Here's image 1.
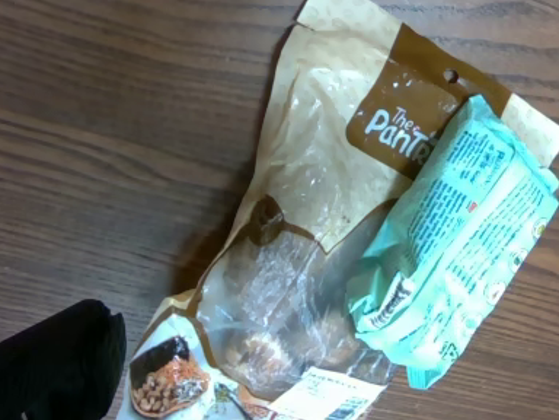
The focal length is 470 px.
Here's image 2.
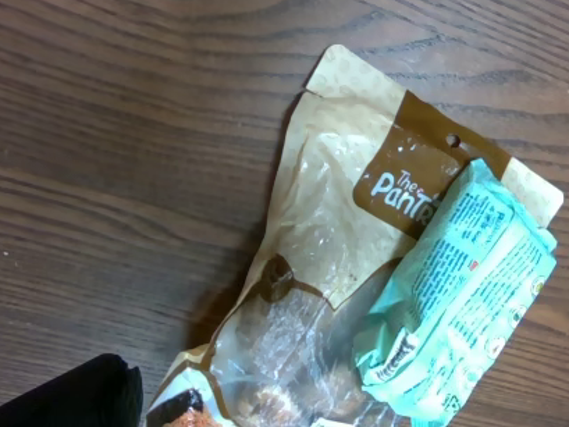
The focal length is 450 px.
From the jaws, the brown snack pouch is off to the right as seen in the photo.
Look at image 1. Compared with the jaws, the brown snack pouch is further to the right in the image.
